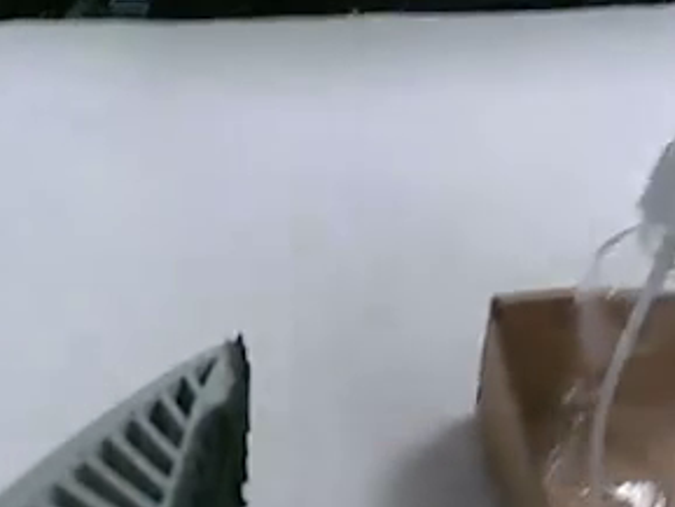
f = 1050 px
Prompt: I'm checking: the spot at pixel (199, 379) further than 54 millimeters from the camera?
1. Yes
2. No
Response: 1. Yes

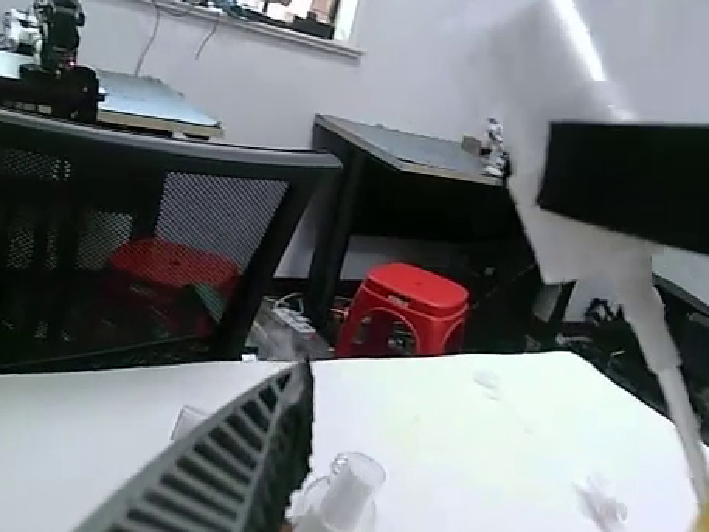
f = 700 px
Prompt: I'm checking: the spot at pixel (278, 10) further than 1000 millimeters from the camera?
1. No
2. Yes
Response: 2. Yes

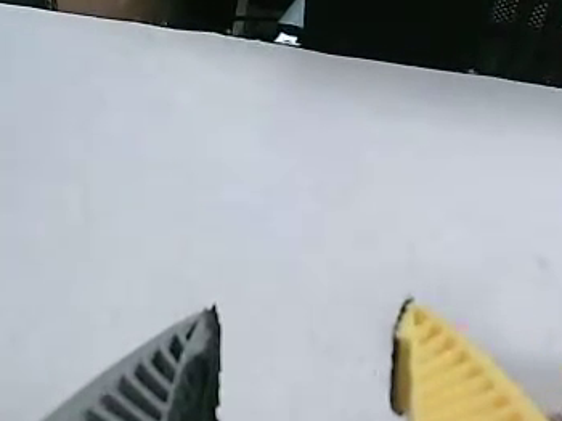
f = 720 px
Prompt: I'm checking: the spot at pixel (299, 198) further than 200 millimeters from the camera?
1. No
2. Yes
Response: 2. Yes

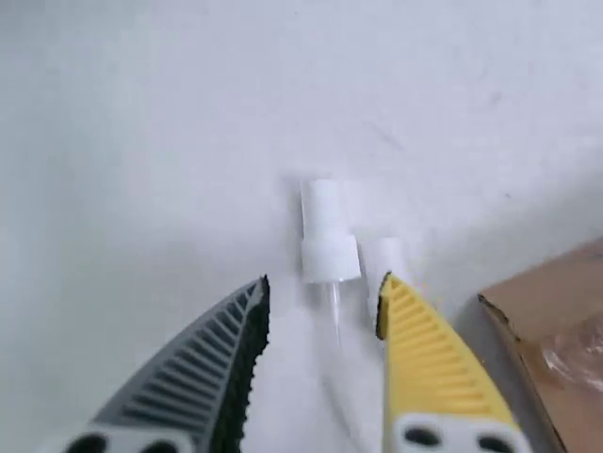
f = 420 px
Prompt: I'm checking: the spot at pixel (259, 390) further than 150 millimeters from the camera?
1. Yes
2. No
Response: 1. Yes

